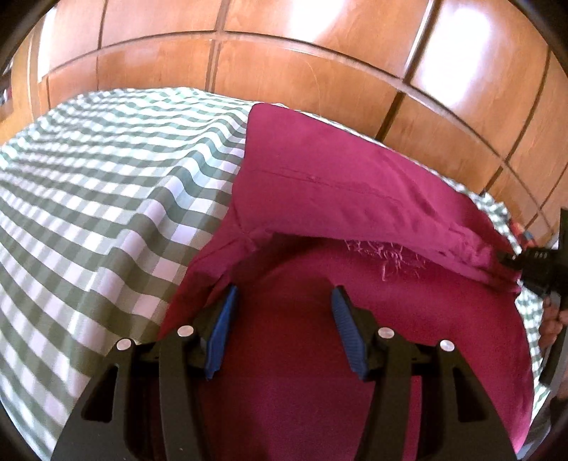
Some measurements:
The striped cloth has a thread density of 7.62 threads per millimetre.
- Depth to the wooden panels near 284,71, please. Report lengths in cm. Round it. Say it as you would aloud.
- Thirty-four centimetres
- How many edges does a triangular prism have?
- Nine edges
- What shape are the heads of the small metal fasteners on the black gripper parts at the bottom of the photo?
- Round
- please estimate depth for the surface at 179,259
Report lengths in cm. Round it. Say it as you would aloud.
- Twelve centimetres
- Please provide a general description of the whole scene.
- A dark red piece of fabric lies partly folded over a striped cloth, with brown panels behind it. Black gripper fingers reach in from the bottom edge, and another dark mechanical part is visible at the right edge.
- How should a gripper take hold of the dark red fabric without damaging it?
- Pinch a fold gently, without tugging.
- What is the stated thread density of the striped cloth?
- The stated thread density of the striped cloth is 7.62 threads per millimetre.
